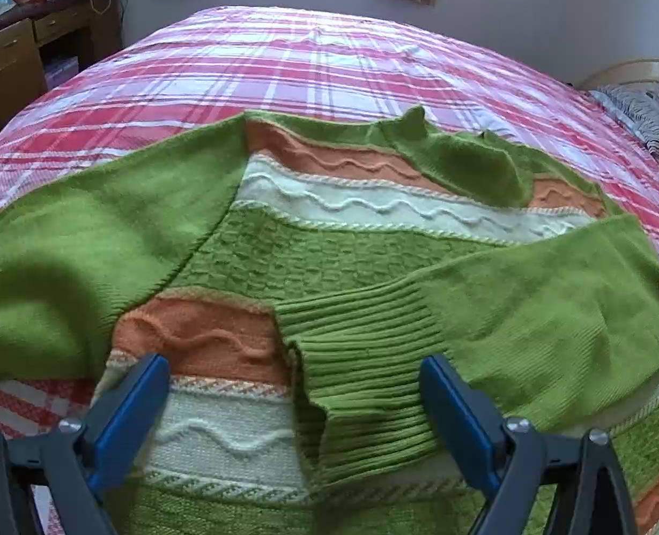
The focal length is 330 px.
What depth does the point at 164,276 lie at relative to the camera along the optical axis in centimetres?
11.5

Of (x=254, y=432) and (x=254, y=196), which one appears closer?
(x=254, y=432)

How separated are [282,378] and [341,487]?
0.043 metres

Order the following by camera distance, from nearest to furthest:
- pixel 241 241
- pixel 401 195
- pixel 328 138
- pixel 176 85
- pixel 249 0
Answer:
pixel 241 241 → pixel 401 195 → pixel 328 138 → pixel 176 85 → pixel 249 0

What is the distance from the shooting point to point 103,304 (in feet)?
0.307

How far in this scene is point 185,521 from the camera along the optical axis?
7.0 cm

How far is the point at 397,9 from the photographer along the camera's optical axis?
4.767 feet

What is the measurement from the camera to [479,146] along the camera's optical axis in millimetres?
226

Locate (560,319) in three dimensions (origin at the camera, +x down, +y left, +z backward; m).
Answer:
(0.026, -0.119, -0.137)

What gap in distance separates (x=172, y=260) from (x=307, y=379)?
7.3 centimetres

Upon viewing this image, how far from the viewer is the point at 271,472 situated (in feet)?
0.286

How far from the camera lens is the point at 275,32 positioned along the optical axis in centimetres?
51.9

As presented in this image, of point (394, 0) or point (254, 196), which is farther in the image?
point (394, 0)

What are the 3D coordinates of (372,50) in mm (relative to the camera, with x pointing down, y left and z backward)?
(-376, -86, -478)

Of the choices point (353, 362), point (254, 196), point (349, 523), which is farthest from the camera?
point (254, 196)

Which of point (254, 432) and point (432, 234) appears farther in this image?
point (432, 234)

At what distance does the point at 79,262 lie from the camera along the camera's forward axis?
0.099 metres

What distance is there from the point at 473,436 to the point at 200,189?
0.551 ft

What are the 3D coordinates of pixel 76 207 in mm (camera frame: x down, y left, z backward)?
(-33, 134, -136)

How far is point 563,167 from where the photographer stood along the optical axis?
25.9cm

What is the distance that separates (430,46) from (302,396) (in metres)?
0.828

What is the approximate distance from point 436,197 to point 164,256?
0.164 meters

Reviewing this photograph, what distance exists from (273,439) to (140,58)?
0.519m
